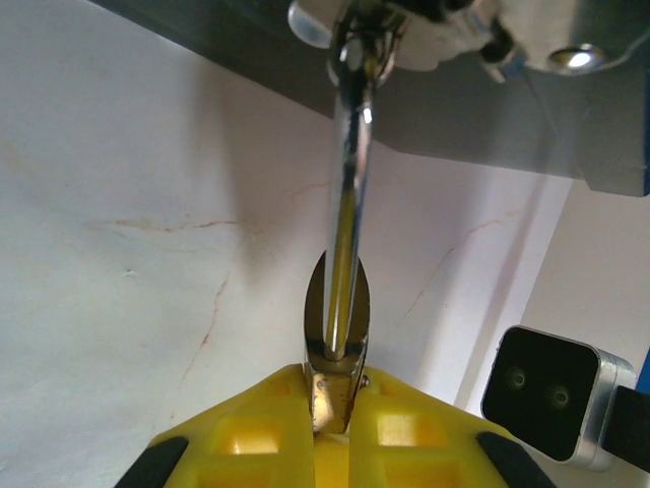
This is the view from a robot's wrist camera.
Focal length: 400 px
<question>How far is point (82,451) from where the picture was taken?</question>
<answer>9.5cm or so.</answer>
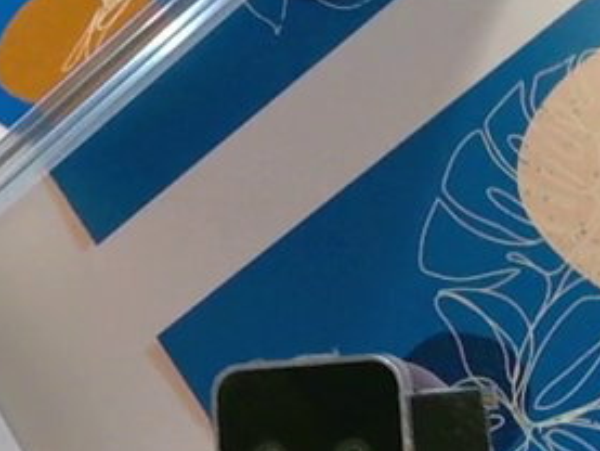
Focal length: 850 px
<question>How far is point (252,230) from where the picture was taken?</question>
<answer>77.8cm or so.</answer>
